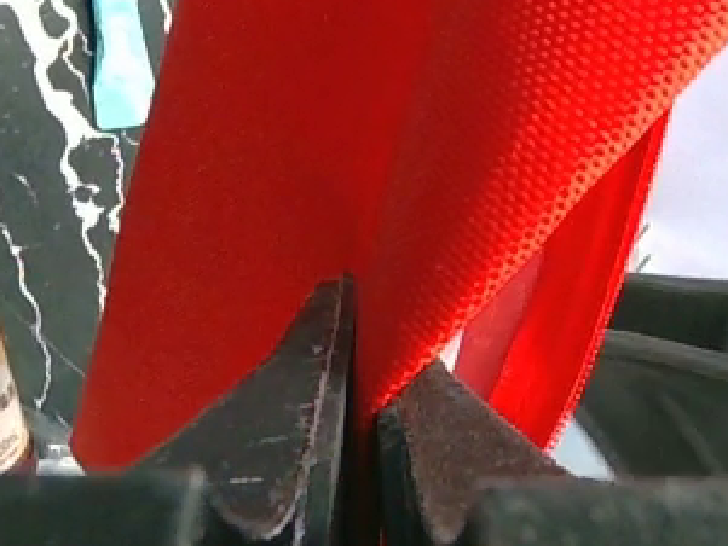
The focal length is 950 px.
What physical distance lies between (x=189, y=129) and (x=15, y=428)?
0.143 metres

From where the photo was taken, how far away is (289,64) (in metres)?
0.138

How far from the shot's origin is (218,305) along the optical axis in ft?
0.508

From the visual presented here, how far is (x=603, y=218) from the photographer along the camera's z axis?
0.164m

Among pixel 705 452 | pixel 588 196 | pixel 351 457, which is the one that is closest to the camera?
pixel 351 457

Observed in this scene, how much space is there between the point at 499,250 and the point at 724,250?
0.636m

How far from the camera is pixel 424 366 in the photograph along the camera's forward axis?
0.102 m

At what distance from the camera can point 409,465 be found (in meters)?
0.080

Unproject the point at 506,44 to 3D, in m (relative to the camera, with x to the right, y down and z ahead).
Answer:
(0.014, -0.023, 0.093)

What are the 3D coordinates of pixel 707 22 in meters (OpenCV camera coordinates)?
(0.033, -0.024, 0.088)

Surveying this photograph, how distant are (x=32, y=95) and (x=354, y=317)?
0.205 m

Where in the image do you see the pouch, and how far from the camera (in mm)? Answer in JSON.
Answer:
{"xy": [441, 8], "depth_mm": 106}

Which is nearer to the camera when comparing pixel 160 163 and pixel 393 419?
pixel 393 419

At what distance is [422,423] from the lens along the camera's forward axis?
0.296 ft

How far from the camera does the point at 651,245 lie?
0.714m

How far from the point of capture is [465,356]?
0.602ft

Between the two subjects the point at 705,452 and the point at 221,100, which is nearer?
the point at 221,100

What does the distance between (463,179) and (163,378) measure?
0.090 meters
